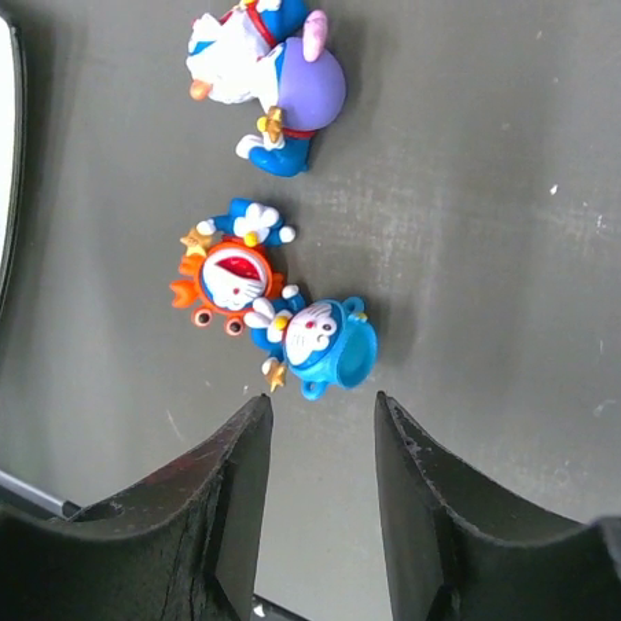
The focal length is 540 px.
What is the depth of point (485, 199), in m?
0.169
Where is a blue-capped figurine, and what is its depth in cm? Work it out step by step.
Location: (243, 55)
Edge pixels: (190, 88), (345, 88)
Span in pixels = 345 - 190 = 155 px
True span ≈ 5.2 cm
Depth = focal length · true span / span in pixels = 540 · 5.2 / 155 = 18.1 cm
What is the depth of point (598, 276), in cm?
15.8
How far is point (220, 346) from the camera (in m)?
0.234
